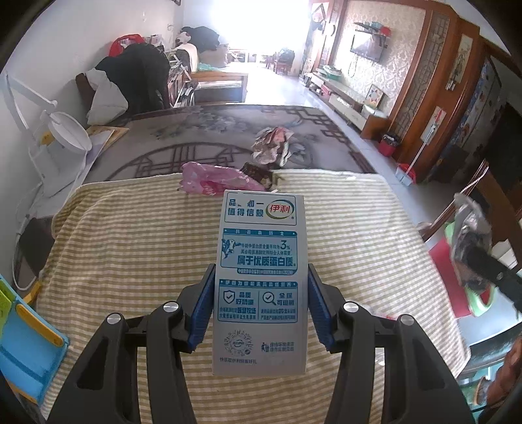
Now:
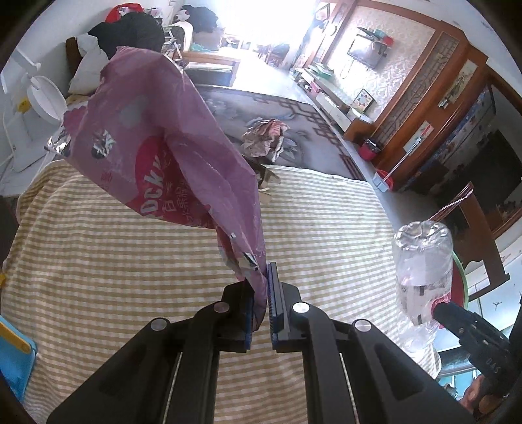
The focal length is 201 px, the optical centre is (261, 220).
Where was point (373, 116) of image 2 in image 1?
[386, 110]
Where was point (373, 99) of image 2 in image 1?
[383, 93]
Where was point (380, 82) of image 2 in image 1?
[387, 75]
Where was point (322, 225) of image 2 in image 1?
[333, 219]
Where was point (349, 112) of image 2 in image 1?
[363, 110]
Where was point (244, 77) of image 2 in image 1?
[255, 90]
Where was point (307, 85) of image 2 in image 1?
[318, 89]
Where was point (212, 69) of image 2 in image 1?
[222, 86]
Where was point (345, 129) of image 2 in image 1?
[361, 127]
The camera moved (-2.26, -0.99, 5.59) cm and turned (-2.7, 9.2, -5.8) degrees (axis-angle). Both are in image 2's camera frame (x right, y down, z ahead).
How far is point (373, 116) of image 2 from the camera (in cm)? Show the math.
In image 1: (386, 110)
Lens distortion: too large to triangulate
Estimated depth: about 216.5 cm
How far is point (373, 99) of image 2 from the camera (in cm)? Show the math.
In image 1: (383, 93)
Lens distortion: too large to triangulate
Estimated depth: about 209.3 cm
